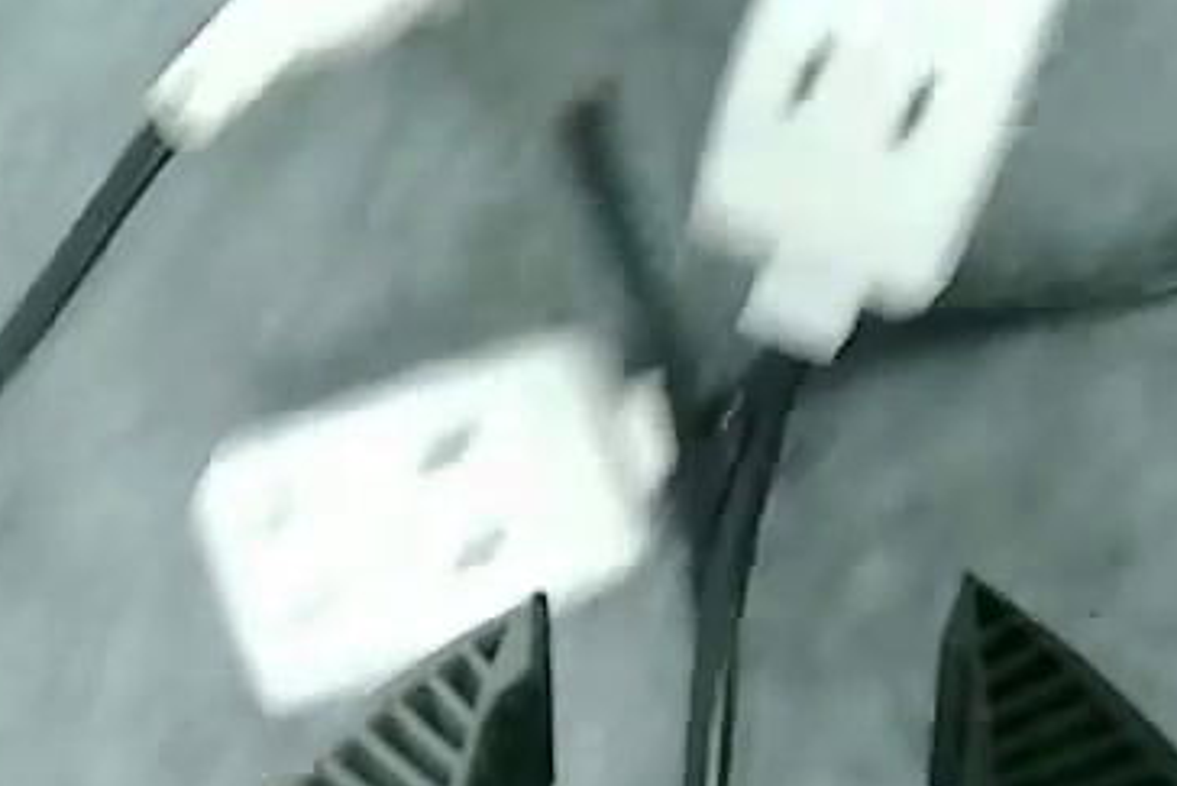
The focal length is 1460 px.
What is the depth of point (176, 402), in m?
0.198
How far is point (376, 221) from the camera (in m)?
0.190
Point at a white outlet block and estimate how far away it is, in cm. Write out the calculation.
Position in the image: (379, 522)
Edges: (218, 594), (666, 426)
Apparent span = √((666 − 218)² + (594 − 426)²) = 478 px
True span ≈ 5.7 cm
Depth = focal length × true span ÷ apparent span = 1460 × 5.7 ÷ 478 = 17.4 cm
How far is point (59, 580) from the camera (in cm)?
20.2
